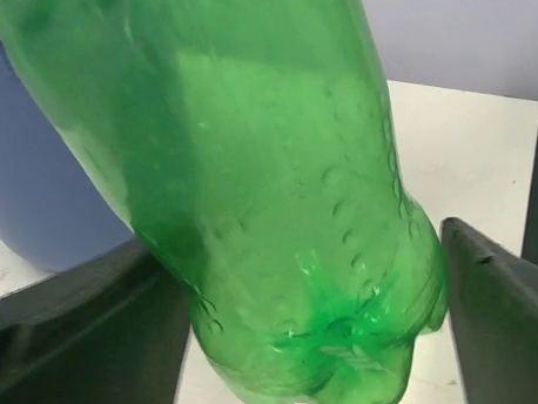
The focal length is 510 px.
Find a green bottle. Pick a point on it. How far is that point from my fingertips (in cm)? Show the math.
Where the fingertips would meet: pixel (318, 226), depth ~ 14.9 cm
Green bottle: pixel (177, 15), depth ~ 7.3 cm
Ahead = object depth - fingertip depth = 7.3 - 14.9 = -7.6 cm
Right of the fingertips ~ -1.8 cm
Down from the fingertips ~ -3.9 cm
Total distance = sqrt(ahead**2 + right**2 + down**2) = sqrt((-7.6)**2 + (-1.8)**2 + (-3.9)**2) = 8.7 cm
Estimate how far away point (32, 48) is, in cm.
7.6
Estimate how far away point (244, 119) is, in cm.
8.2
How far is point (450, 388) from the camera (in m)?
0.401
